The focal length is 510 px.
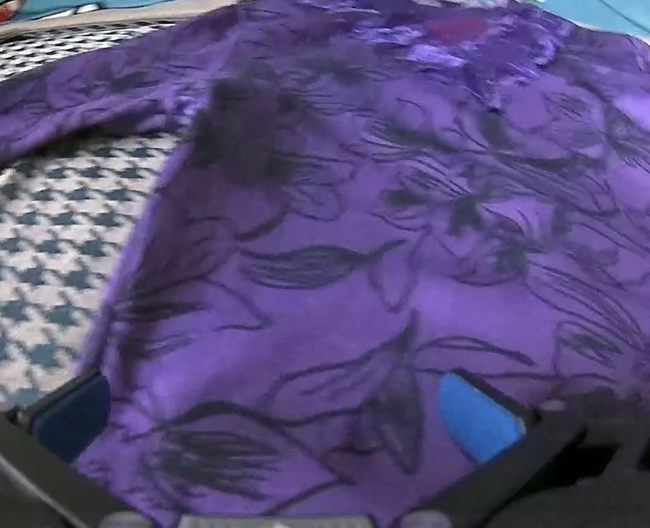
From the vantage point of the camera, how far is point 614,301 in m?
0.204

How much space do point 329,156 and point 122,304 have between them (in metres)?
0.145

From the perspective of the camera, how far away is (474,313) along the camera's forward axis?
19.8 cm

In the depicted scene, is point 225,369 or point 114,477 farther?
point 225,369

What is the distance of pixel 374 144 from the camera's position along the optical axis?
0.965 ft

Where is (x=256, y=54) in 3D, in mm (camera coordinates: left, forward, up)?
(50, 360, 158)

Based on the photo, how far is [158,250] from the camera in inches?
8.15

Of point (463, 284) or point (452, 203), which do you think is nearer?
point (463, 284)

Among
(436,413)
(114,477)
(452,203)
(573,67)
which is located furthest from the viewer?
(573,67)

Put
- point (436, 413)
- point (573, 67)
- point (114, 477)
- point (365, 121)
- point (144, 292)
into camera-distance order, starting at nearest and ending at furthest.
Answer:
point (114, 477) < point (436, 413) < point (144, 292) < point (365, 121) < point (573, 67)

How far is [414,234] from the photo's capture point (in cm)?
24.0

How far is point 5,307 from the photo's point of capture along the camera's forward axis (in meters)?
0.198

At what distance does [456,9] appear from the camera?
0.444 meters

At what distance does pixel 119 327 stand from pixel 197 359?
0.113ft

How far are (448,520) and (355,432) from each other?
9.8 centimetres

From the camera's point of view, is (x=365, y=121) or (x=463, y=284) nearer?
(x=463, y=284)

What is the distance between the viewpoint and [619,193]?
10.56 inches

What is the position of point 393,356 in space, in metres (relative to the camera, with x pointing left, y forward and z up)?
(-0.025, 0.182, -0.033)

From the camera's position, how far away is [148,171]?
280mm

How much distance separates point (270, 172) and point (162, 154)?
7.8cm

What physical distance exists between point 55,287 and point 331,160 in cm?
15.9

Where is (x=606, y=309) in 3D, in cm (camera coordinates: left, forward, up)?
(-12.4, 20.0, -2.0)

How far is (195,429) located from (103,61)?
0.297 metres
